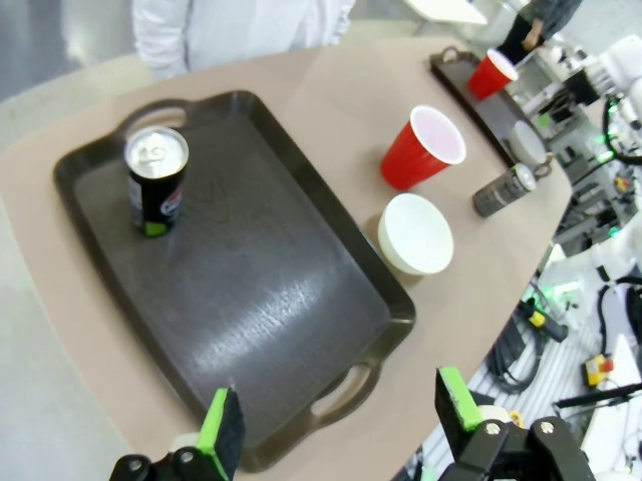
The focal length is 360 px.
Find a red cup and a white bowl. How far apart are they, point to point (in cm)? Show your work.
Red cup: pixel (428, 145), depth ≈ 48.2 cm
White bowl: pixel (415, 235), depth ≈ 46.6 cm
Gap in the image plane ≈ 13.1 cm
Depth gap = 48.2 - 46.6 = 1.6 cm
Straight-line distance = √(gap in the image plane² + depth gap²) = √(13.1² + 1.6²) = 13.2 cm
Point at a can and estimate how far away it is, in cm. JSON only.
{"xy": [156, 152], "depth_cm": 27.7}
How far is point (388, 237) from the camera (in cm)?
44.9
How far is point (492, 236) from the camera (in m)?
0.615
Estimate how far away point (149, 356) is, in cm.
31.4
